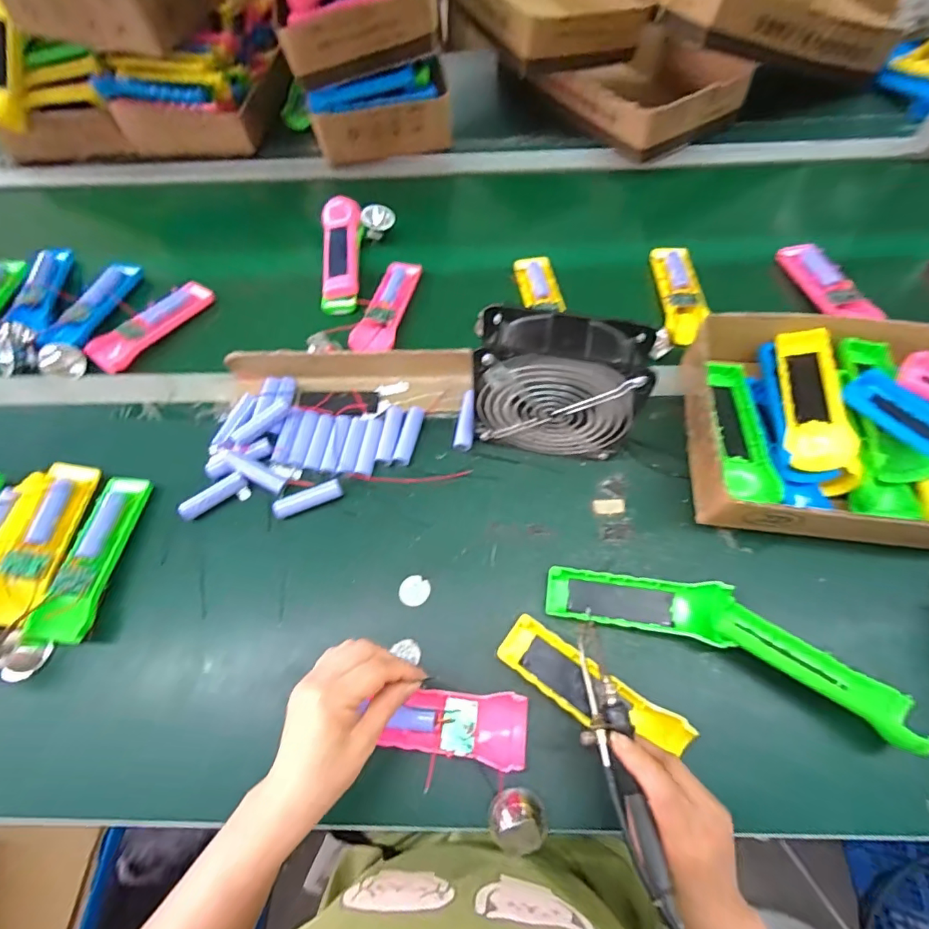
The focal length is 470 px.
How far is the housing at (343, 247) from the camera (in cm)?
63.2
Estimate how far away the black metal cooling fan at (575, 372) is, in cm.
44.9
